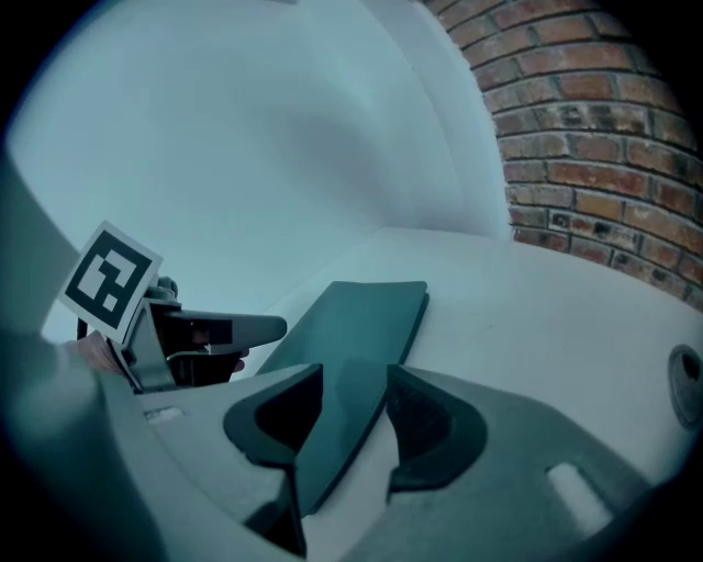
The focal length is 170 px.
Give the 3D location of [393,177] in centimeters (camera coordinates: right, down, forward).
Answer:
(10.6, -26.1, 36.9)

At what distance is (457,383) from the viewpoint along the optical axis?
0.223ft

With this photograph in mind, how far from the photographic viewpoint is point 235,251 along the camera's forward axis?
11.01 inches

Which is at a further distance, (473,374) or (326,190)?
(326,190)

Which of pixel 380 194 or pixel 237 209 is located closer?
pixel 237 209

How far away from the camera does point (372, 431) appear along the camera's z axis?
0.102m

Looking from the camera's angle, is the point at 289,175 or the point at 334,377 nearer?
the point at 334,377

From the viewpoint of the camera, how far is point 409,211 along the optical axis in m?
0.416

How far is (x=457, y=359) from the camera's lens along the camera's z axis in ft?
0.357

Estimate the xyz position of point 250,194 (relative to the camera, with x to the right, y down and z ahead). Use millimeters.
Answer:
(-187, -161, 261)

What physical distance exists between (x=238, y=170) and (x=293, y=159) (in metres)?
0.106

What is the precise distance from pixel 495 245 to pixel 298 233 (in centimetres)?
33.6

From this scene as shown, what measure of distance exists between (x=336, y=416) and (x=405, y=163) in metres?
0.466

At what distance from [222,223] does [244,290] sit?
0.138 meters

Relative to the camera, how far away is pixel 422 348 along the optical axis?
13.1 centimetres

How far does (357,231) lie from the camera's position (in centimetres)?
37.4

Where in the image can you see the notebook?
(363, 318)

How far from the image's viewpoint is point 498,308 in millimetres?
119
